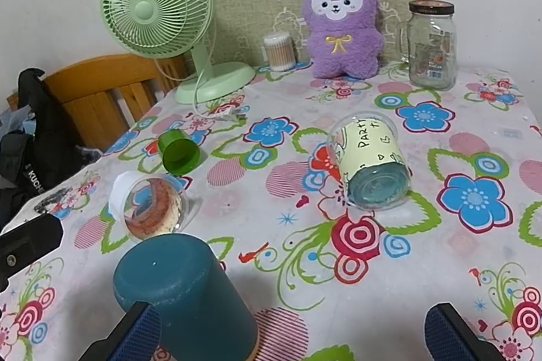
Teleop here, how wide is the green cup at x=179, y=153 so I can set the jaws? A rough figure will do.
5 centimeters

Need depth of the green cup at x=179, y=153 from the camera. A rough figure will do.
42 centimeters

